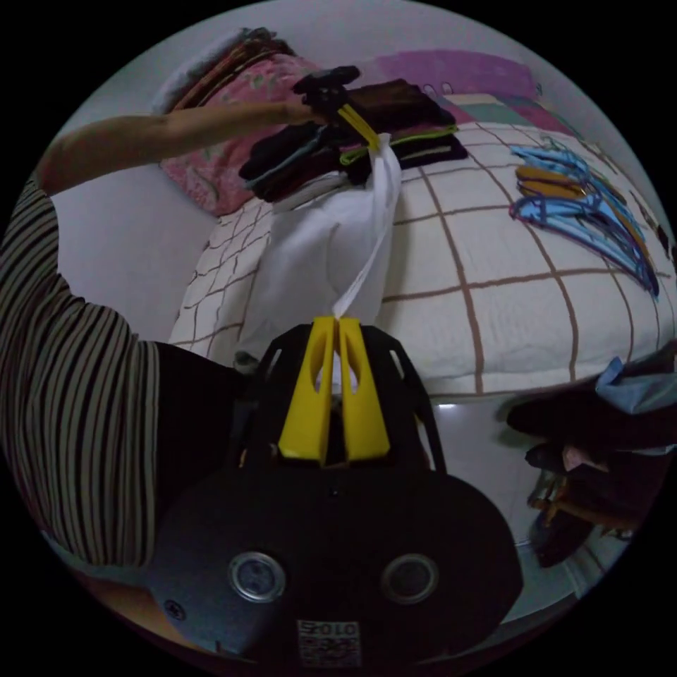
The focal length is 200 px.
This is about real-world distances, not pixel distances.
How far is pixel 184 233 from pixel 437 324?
68.39 inches

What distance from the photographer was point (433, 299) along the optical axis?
421 millimetres

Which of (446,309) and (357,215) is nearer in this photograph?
(446,309)

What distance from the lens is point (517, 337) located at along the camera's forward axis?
32.1cm

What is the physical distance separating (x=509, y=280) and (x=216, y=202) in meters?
1.844

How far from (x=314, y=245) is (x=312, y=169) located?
1.303 ft

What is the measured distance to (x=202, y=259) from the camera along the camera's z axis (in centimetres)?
121.5

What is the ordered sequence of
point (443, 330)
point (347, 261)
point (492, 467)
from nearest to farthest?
point (443, 330) → point (347, 261) → point (492, 467)

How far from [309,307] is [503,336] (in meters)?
0.488

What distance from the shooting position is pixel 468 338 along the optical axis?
1.202ft

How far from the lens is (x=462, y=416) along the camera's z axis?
43.21 inches

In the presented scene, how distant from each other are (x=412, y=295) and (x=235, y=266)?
3.122 ft

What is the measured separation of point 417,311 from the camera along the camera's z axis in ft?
1.410

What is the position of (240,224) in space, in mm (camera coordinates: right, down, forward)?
(-726, -881, 1174)

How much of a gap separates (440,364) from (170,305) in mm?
1549

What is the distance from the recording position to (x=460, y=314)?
385 millimetres

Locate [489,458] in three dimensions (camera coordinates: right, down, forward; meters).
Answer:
(0.975, 0.730, 0.949)

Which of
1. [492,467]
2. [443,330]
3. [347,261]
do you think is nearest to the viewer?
[443,330]

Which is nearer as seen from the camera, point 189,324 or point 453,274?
point 453,274

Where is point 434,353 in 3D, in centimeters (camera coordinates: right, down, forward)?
(20.1, 1.6, 39.2)

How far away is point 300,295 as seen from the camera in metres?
0.575

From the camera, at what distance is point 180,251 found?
1067 millimetres

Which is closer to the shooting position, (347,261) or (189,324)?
(347,261)
